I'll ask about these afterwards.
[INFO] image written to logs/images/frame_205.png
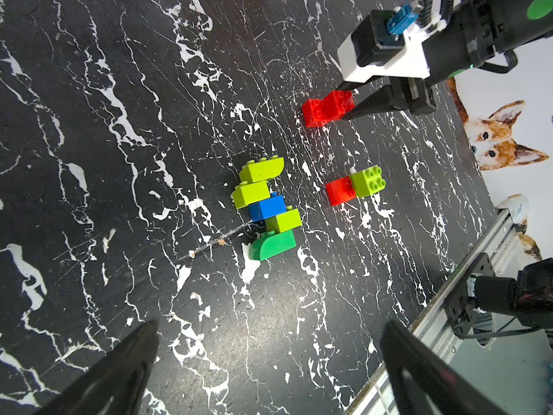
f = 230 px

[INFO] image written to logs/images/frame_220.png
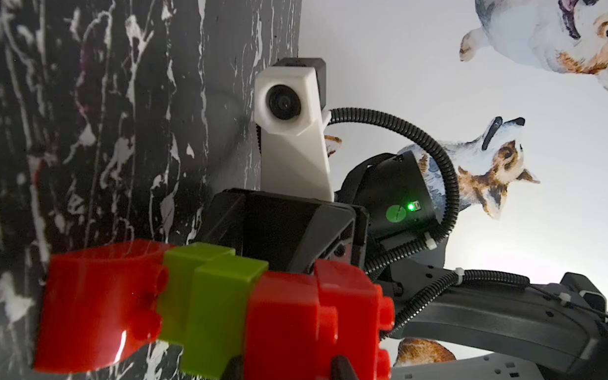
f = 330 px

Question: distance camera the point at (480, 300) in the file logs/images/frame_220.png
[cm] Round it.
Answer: Roughly 30 cm.

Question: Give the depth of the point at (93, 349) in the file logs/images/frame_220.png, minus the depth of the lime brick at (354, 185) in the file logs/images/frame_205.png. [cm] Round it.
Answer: -23 cm.

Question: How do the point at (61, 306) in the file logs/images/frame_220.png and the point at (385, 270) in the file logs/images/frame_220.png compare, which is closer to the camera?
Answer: The point at (61, 306) in the file logs/images/frame_220.png.

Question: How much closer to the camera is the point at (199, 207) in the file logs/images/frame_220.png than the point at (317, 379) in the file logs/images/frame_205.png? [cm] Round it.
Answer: 9 cm.

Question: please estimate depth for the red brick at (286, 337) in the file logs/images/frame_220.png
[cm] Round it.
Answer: Roughly 9 cm.

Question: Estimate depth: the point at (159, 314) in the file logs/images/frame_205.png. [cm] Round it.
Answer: Roughly 22 cm.

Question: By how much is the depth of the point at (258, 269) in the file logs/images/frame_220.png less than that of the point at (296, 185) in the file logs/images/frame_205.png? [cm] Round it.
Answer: 20 cm.

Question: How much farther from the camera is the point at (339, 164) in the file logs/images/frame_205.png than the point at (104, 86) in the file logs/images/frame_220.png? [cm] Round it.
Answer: 25 cm.

